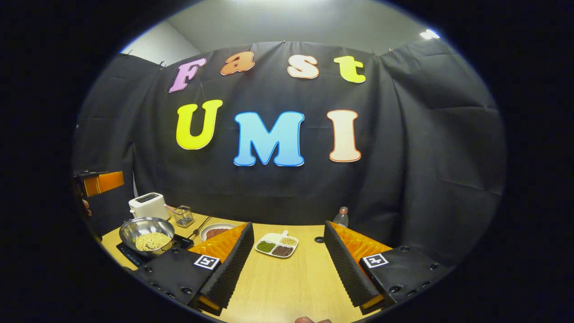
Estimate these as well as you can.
Question: How far does pixel <280, 122> lie from the point of view of this shot?
Answer: It's about 28.1 inches away.

Question: Of the two, pixel <321, 98> and pixel <263, 261>, which one is farther back?
Answer: The more distant is pixel <321, 98>.

Question: Roughly how far is pixel <264, 243> from pixel <263, 261> in the actual scene?
Answer: Estimated: 4.2 inches.

Question: Please tell me the depth of pixel <264, 243> as seen from the camera.
Answer: Pixel <264, 243> sits about 20.2 inches away.

Question: How far is pixel <288, 238> from where the picture was taken?
Answer: Its depth is about 21.8 inches.

Question: What's the length of the vector from pixel <280, 122> to pixel <321, 98>?
Answer: ~10.6 inches

Question: I'd like the distance from the camera to pixel <281, 142>.
Answer: It's about 28.2 inches away.

Question: does pixel <403, 161> sit further than 40 inches away from the lens
True or false?
Answer: False

